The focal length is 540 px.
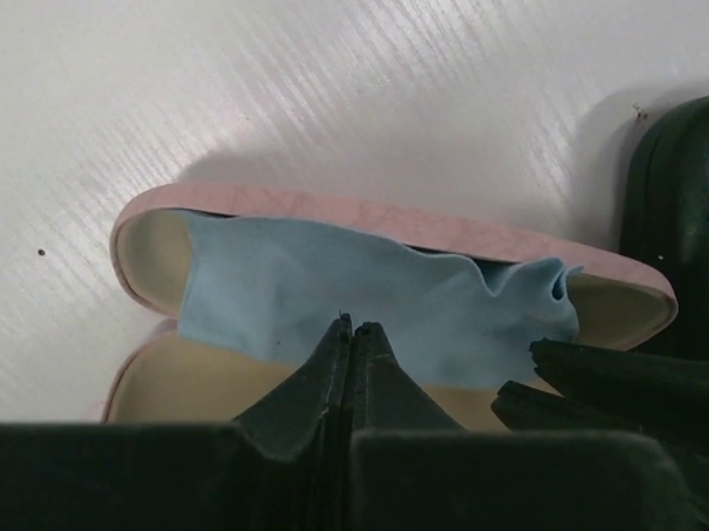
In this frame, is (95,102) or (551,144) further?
(551,144)

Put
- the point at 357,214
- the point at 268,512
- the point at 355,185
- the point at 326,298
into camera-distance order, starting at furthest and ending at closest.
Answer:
the point at 355,185, the point at 326,298, the point at 357,214, the point at 268,512

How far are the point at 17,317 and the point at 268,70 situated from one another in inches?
4.29

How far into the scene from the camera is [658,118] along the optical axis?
17.9 cm

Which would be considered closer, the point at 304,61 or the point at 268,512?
the point at 268,512

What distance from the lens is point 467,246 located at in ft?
0.423

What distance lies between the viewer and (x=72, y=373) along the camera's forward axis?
0.584 feet

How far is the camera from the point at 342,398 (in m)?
0.091

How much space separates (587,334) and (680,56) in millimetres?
99

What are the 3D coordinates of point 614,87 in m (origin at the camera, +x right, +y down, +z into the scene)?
(0.087, -0.060, 0.174)

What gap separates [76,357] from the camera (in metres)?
0.177

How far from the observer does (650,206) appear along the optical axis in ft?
0.536

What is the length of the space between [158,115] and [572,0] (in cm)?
13.2

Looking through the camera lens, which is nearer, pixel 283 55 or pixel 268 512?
pixel 268 512

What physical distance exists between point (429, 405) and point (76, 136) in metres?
0.131

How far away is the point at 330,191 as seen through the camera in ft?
0.565

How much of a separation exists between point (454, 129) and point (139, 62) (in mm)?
96

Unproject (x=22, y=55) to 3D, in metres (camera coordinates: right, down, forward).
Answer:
(-0.091, -0.058, 0.151)

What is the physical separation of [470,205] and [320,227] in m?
0.072

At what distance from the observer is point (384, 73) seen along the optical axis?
0.540 ft

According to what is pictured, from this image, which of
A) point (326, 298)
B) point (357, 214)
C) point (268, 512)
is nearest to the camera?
point (268, 512)

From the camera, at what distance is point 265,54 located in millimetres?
159

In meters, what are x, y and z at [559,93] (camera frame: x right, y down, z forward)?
(0.068, -0.056, 0.173)
